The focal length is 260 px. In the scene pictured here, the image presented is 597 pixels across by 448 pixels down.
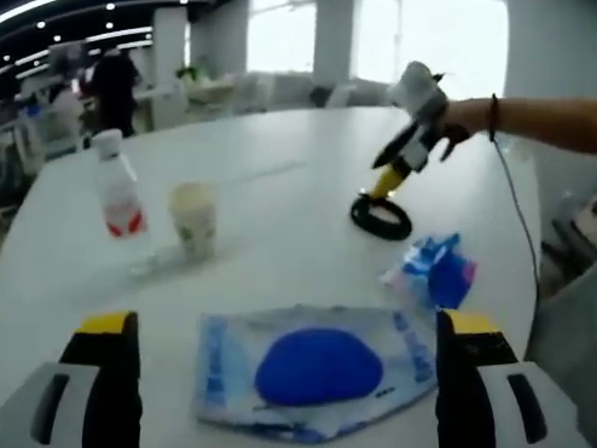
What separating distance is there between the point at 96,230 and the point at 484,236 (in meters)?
0.694

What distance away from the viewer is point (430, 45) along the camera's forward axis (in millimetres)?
1759

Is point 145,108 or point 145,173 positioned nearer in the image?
point 145,173

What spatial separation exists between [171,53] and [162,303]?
5.710m

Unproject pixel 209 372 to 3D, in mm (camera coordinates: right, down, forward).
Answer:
(-69, 120, 172)

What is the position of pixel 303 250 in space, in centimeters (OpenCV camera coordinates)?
(0.7, 3.6, 34.6)

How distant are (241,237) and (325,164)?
0.338 metres

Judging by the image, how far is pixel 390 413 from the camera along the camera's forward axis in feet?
0.541

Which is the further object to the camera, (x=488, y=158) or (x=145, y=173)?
(x=488, y=158)

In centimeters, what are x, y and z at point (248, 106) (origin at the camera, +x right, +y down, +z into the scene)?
(-51.9, -122.4, 246.0)

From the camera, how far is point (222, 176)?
1.725 ft

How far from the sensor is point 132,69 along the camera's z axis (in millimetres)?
1716

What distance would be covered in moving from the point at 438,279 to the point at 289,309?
185mm

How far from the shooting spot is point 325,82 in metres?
2.578

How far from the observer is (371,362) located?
20.3cm

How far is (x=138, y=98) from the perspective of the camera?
2261 millimetres

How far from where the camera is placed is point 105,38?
3304mm

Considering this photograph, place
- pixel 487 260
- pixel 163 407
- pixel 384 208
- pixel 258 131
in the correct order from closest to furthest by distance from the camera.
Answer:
1. pixel 163 407
2. pixel 487 260
3. pixel 384 208
4. pixel 258 131

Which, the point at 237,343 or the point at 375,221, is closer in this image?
the point at 237,343

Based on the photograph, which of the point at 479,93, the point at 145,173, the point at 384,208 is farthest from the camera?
the point at 479,93

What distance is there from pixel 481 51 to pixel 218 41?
16.172 feet

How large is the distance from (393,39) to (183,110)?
2.536 metres

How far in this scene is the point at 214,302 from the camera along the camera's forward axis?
261 millimetres
